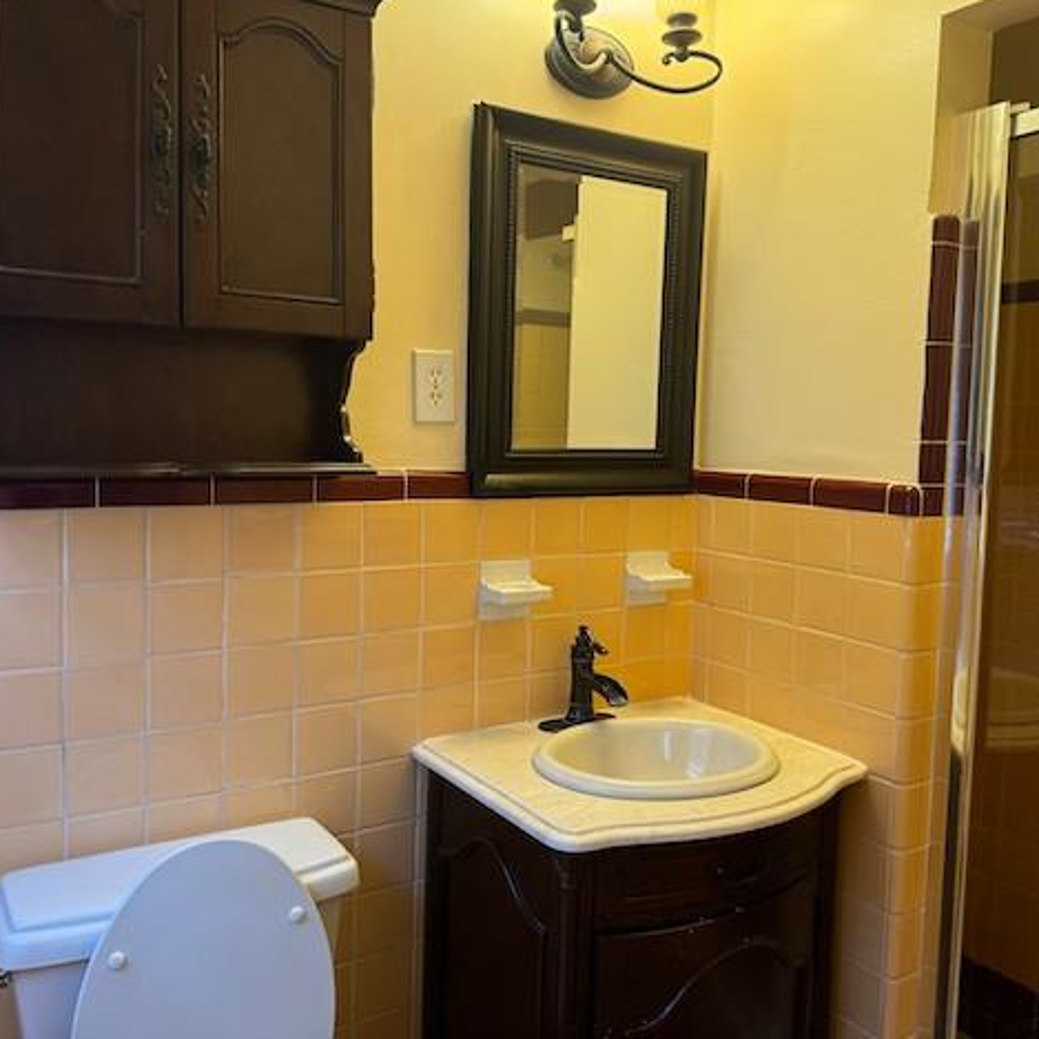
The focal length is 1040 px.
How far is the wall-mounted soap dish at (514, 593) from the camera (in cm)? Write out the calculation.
Opposite edges: (477, 589), (552, 589)
Real size ~ 13.8 cm
Size in pixels = 552 - 477 = 75 px
Distance = focal length * real size / size in pixels = 1040 * 13.8 / 75 = 191.4 cm
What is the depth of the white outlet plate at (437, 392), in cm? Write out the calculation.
Opposite edges: (434, 350), (434, 425)
Real size ~ 13.1 cm
Size in pixels = 425 - 350 = 75 px
Distance = focal length * real size / size in pixels = 1040 * 13.1 / 75 = 181.7 cm
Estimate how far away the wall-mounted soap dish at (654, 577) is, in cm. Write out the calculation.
Opposite edges: (624, 577), (693, 577)
Real size ~ 13.7 cm
Size in pixels = 693 - 624 = 69 px
Distance = focal length * real size / size in pixels = 1040 * 13.7 / 69 = 206.5 cm
